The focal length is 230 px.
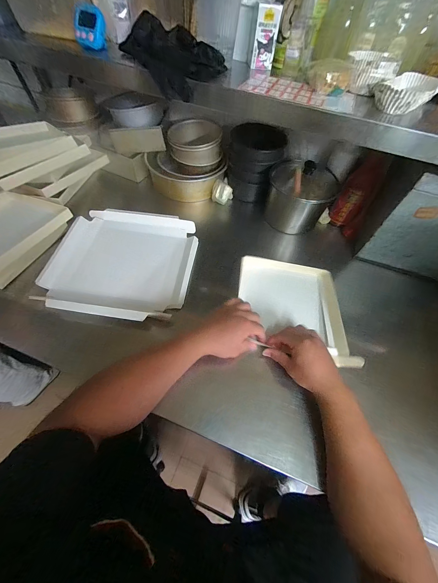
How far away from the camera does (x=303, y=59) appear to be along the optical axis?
46.7 cm

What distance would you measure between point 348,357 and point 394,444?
6.16 inches

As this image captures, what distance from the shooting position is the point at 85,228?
0.603 meters

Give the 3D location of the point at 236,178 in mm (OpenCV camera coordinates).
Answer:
(55, -354, 710)

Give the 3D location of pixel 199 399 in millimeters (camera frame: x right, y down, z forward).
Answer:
(-37, 205, 431)

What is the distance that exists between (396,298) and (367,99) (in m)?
0.513

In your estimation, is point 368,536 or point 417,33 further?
point 417,33

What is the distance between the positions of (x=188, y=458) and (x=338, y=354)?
0.868 meters

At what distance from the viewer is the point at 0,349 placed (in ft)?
2.594

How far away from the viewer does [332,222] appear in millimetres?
707

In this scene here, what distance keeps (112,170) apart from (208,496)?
4.228 feet

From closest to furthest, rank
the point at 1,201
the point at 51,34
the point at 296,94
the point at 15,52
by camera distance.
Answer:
the point at 296,94 < the point at 51,34 < the point at 1,201 < the point at 15,52

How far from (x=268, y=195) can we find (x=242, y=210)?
4.06 inches

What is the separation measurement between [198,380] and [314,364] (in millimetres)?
218

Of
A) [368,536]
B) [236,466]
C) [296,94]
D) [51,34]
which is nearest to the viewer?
[368,536]

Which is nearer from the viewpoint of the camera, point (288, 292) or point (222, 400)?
point (222, 400)

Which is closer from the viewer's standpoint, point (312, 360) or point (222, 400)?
point (312, 360)

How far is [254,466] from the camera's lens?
3.238 ft

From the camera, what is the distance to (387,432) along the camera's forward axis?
0.411 meters

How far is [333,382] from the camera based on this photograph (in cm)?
38.1

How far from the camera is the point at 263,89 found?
0.417m

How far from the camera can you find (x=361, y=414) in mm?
365

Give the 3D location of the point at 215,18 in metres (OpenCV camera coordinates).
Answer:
(-0.006, -0.512, 0.426)
